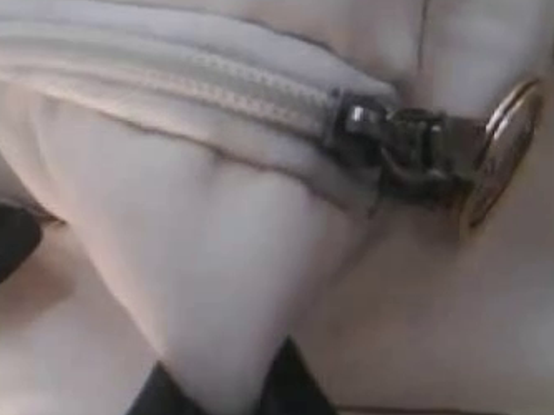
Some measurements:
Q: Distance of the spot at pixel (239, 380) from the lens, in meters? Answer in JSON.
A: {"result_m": 0.101}
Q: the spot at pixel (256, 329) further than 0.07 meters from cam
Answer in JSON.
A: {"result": true}
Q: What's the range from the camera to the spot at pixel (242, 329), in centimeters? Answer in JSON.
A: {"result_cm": 11.1}
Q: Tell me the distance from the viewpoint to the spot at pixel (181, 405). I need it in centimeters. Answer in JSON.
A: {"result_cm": 9.5}
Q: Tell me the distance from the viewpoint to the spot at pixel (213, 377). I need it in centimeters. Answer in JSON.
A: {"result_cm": 10.1}
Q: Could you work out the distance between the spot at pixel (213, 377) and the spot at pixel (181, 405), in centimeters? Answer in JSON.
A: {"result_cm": 0.8}
